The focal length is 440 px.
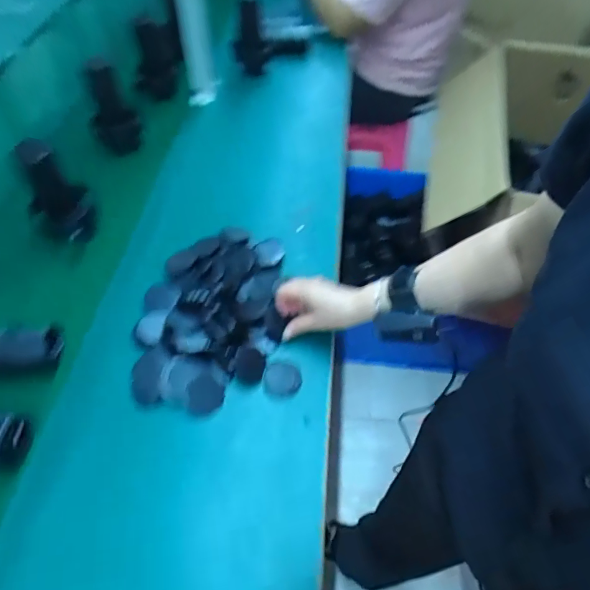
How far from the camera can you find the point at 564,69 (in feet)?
4.277

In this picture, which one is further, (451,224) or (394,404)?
(394,404)

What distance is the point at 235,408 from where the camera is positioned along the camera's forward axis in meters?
0.583

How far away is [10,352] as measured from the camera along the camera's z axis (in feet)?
1.888

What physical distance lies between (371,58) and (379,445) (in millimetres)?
1147

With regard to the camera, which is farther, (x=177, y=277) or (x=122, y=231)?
(x=122, y=231)

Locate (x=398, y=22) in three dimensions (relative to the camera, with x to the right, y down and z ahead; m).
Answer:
(0.318, -0.839, 1.363)

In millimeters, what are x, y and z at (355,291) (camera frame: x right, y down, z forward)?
(78, -4, 577)

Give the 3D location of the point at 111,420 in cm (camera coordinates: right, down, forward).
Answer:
(-23.4, 15.9, 56.3)

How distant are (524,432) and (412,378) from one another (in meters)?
1.227

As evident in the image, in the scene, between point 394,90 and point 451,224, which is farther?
point 394,90

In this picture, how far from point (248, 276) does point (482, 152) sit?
889mm

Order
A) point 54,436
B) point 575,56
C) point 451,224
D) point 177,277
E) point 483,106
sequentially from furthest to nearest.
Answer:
point 575,56 > point 483,106 > point 451,224 > point 177,277 > point 54,436

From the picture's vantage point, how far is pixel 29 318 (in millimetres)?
1734

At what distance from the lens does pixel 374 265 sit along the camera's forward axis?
1.335m

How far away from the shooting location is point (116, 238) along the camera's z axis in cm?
127.0

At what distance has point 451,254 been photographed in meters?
0.498

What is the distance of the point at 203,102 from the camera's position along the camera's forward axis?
1.041m

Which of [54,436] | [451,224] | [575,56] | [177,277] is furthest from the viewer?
[575,56]

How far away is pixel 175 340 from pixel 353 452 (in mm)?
859

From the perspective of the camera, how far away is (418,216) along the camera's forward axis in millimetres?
1356

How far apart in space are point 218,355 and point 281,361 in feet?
0.284

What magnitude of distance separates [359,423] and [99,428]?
924 millimetres
